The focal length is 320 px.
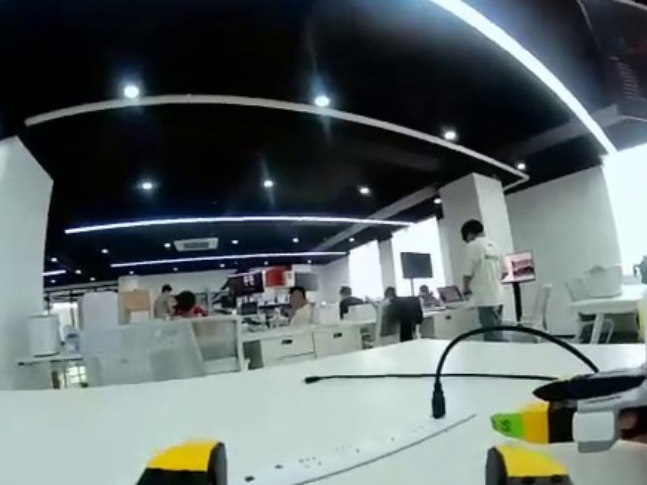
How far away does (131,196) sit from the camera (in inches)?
160.97

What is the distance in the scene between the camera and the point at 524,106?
2.805 meters

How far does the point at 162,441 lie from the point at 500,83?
3.564 m

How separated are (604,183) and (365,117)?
3.771 meters

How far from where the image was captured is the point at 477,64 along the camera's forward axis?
7.686 feet

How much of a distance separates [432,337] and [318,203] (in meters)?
3.523

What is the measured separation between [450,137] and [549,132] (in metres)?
1.498

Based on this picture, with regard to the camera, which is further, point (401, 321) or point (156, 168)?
point (156, 168)

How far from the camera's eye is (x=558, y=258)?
4.096m

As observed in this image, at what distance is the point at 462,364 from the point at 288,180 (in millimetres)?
4283

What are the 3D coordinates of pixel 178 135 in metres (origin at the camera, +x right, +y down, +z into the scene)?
(-1.620, -1.252, 3.120)

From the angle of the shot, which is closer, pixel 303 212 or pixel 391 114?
pixel 391 114

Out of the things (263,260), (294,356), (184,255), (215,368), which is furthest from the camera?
(263,260)

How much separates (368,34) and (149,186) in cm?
345.8

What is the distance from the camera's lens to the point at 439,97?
9.499 ft

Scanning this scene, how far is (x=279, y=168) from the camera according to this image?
4.249 metres

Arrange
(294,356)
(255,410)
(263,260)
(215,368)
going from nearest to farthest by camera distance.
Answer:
1. (255,410)
2. (215,368)
3. (294,356)
4. (263,260)

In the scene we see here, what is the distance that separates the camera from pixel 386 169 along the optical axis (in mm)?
4526

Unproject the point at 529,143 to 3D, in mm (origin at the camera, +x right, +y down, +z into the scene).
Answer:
(2801, -1537, 3563)

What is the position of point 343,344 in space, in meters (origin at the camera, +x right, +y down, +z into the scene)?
(0.153, 0.795, 2.346)

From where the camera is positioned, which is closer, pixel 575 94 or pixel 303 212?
pixel 575 94

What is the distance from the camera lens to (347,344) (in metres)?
2.359

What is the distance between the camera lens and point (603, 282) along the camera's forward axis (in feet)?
5.175
